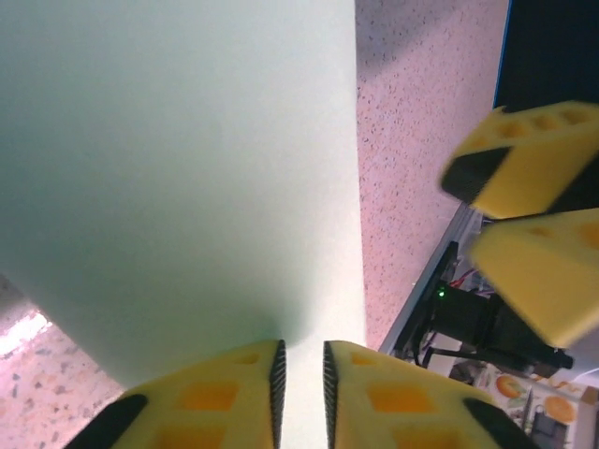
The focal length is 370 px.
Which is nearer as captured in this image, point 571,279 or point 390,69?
point 571,279

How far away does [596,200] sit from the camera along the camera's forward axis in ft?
0.49

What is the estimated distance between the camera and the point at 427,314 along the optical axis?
17.66 inches

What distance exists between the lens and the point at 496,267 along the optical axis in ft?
0.36

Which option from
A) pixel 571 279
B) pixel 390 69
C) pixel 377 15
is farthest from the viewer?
pixel 390 69

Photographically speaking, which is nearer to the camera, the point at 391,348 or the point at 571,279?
the point at 571,279

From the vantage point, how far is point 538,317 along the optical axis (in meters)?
0.11

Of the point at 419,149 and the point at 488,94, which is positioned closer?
the point at 419,149

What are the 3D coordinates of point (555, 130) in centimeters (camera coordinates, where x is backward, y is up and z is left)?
(-13.3, 3.5, -9.5)

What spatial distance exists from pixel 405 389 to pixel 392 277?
10.89 inches

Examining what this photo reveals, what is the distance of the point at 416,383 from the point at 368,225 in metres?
0.19

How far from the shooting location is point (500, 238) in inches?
4.19

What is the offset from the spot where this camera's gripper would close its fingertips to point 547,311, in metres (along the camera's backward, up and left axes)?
(-0.013, 0.008, -0.071)

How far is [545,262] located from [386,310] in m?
0.25

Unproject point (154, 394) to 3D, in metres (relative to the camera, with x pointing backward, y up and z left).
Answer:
(-0.063, -0.030, 0.025)

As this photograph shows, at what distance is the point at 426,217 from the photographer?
14.85 inches

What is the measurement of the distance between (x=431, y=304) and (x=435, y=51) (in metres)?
0.29

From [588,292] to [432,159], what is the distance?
0.877ft

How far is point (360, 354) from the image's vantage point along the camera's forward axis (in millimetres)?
79

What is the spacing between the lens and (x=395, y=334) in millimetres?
397

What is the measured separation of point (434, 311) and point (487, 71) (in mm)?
303

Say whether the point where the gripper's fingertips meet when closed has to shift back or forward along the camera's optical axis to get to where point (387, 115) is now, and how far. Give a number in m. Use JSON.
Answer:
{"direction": "forward", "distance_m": 0.146}

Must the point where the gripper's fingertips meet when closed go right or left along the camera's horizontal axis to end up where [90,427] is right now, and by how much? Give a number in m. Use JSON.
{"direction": "left", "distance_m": 0.033}

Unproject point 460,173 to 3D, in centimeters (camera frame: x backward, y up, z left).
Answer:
(-13.7, 1.9, -6.1)

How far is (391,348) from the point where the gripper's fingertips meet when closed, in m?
0.34

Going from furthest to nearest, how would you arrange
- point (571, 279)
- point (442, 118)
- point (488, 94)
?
point (488, 94) → point (442, 118) → point (571, 279)

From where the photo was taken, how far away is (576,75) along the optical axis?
503mm
